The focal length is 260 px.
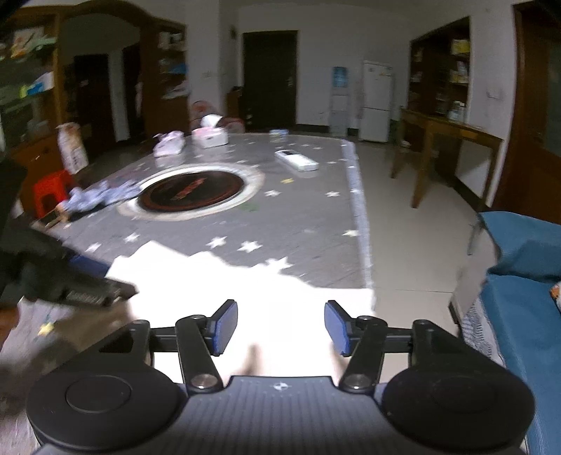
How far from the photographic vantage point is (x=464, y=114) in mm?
1870

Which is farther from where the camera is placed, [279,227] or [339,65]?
[339,65]

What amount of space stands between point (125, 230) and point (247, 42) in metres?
5.111

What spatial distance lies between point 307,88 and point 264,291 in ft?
16.226

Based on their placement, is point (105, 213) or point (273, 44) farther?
point (273, 44)

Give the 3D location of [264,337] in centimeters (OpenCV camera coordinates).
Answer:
(-1.2, 7.7, 20.0)

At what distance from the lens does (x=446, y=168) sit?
2.640 m

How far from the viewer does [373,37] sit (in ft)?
11.133

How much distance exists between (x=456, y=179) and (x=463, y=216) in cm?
77.6

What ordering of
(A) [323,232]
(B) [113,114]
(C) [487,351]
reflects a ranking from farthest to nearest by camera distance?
(B) [113,114] → (C) [487,351] → (A) [323,232]

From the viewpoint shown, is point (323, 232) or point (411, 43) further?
point (411, 43)

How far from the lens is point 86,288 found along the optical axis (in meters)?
0.147

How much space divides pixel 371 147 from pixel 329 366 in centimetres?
426.4

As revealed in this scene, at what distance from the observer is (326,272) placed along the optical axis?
0.300 meters

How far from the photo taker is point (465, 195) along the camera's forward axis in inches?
88.29

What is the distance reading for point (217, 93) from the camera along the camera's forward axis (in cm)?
371.8

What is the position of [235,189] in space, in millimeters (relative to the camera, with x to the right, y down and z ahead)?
(-92, -107, 516)

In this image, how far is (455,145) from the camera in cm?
236.0

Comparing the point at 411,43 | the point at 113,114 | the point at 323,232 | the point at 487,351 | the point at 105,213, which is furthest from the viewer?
the point at 113,114

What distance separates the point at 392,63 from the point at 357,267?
16.589 ft

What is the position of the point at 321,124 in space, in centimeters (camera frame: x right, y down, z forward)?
(78.6, -223.2, 455.7)

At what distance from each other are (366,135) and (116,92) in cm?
472.2

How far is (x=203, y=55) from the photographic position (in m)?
3.341
